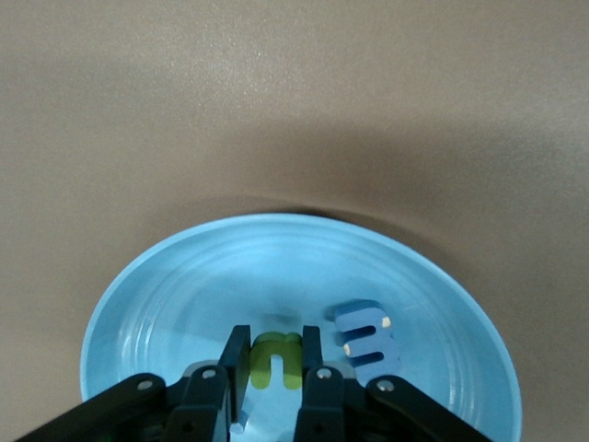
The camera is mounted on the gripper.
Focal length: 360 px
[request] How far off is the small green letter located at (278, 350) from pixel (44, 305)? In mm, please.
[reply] 138mm
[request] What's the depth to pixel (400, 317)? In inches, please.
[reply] 7in
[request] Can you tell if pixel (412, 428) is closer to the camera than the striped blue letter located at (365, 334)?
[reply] Yep
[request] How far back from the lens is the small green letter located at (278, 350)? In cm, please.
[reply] 14cm
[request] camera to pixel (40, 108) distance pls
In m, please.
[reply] 0.16m
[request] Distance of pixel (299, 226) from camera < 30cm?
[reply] Yep
